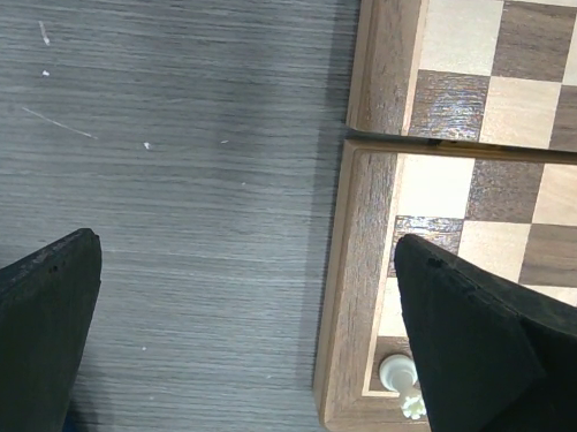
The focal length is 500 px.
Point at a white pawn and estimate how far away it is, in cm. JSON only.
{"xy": [399, 371], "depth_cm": 22.9}
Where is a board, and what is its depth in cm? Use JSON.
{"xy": [537, 60], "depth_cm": 20.3}
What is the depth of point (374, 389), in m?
0.238
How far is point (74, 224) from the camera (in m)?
0.244
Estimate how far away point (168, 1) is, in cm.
22.0
